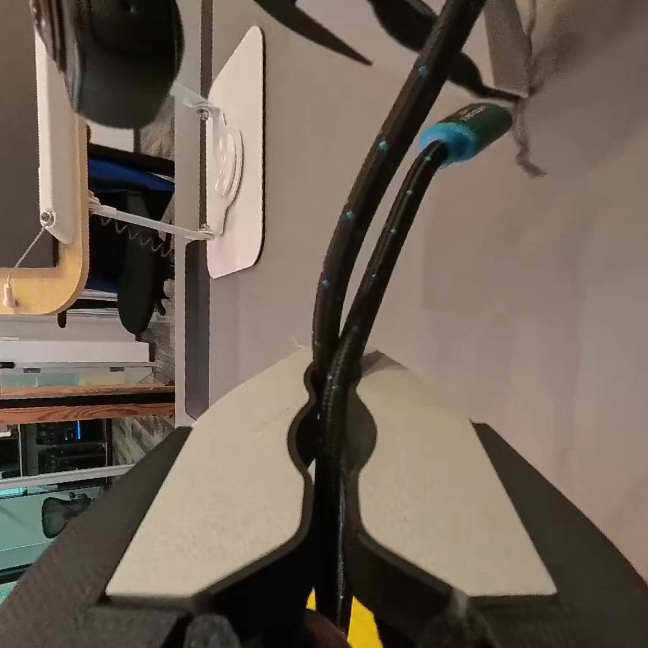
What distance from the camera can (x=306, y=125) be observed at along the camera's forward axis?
1.288 feet

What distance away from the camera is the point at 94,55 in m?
0.12

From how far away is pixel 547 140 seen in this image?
0.679ft

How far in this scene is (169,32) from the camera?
0.12 meters

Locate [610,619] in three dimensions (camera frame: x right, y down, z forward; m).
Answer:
(0.038, 0.039, 0.054)

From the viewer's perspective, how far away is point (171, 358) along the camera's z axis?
359.3cm

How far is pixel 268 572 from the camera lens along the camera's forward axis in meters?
0.06

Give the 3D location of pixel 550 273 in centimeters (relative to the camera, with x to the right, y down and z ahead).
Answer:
(9.9, -1.9, 19.9)

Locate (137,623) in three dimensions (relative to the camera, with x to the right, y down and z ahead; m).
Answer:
(-0.025, 0.040, 0.055)

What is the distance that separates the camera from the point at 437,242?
0.26 metres

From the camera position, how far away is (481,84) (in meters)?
0.21

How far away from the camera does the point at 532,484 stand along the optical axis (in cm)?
7.6
